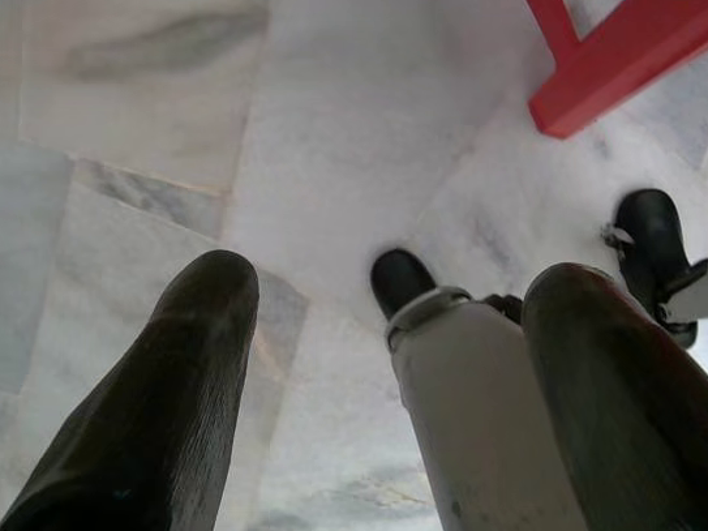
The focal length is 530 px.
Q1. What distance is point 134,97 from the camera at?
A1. The depth at point 134,97 is 0.630 m.

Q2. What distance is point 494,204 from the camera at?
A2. The depth at point 494,204 is 0.625 m.

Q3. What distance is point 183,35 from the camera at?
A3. The depth at point 183,35 is 0.619 m.

